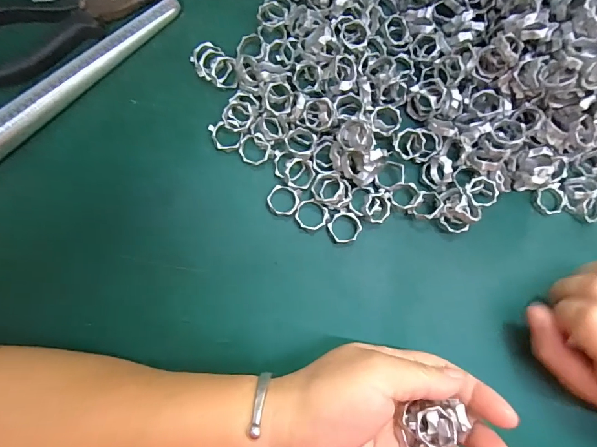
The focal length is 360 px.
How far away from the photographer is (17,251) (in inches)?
9.49

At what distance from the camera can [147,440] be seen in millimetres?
170

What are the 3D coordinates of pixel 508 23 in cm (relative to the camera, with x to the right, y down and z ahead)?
(13.9, -13.2, 24.1)

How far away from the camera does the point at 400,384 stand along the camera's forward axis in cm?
18.1

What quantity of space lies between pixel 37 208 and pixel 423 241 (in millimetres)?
266

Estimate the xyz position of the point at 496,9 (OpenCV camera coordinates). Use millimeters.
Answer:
(142, -154, 262)

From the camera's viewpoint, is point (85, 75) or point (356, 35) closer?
point (85, 75)

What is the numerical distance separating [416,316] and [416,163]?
10.7 cm

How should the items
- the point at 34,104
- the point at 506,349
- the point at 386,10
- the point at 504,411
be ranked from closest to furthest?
the point at 504,411 → the point at 34,104 → the point at 506,349 → the point at 386,10

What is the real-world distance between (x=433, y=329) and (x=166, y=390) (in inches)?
6.71

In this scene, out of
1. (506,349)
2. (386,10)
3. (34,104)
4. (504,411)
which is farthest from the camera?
(386,10)

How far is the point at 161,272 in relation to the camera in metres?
0.241

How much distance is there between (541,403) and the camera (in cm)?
24.9

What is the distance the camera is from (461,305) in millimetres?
253

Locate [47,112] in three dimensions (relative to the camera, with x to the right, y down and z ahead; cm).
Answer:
(-15.9, -7.0, 23.1)

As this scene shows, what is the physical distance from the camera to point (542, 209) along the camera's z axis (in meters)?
0.262

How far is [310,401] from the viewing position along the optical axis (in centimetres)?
17.3

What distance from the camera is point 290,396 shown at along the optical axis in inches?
6.99

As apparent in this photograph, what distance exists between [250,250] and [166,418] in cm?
11.0

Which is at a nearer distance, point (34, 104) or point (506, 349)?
point (34, 104)

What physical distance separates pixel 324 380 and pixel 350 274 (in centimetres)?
8.5

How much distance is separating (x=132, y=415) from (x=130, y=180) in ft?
0.491
